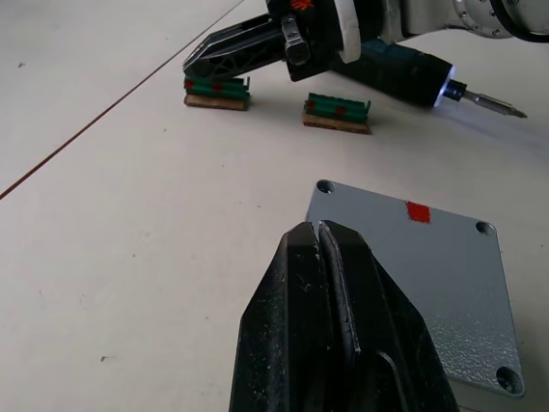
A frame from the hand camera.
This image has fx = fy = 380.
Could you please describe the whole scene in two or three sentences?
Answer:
A black gripper points over a pale work surface, with a flat grey plate with holes in its corners lying beside it. Further back are two small green parts with brown bases and a power screwdriver with a metal bit. Part of another robot arm with a black gripper reaches in from the top.
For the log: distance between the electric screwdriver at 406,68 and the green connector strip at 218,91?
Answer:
0.144 m.
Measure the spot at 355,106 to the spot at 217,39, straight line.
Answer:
0.105 m.
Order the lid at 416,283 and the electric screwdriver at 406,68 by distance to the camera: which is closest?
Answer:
The lid.
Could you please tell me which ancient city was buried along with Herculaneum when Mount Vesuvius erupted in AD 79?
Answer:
Pompeii
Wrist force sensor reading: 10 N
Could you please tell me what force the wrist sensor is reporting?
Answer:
The wrist sensor is reporting a force of 10 N.
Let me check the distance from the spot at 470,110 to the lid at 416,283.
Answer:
0.239 m.
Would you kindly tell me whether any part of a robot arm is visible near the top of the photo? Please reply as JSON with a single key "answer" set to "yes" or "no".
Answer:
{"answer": "yes"}
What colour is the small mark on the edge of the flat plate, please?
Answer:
Red
